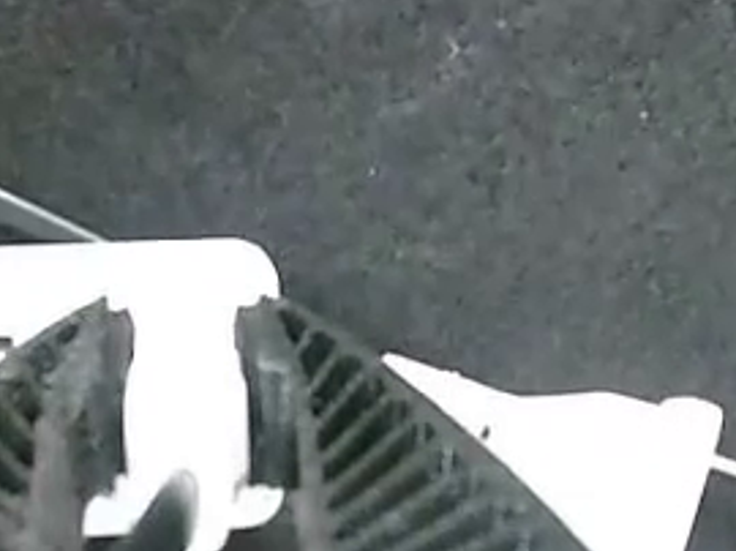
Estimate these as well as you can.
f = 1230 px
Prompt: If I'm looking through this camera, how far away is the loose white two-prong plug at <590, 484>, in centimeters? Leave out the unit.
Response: 14.5

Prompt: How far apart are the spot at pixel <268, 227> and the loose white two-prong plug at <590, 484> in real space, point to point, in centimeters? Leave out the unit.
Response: 4.7

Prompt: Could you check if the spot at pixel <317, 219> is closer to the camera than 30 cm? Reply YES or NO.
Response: YES.

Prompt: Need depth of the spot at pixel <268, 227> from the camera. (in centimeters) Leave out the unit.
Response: 14.9

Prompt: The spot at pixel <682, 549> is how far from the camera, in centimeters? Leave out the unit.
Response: 15.3

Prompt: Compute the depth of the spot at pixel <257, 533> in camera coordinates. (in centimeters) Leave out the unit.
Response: 14.6

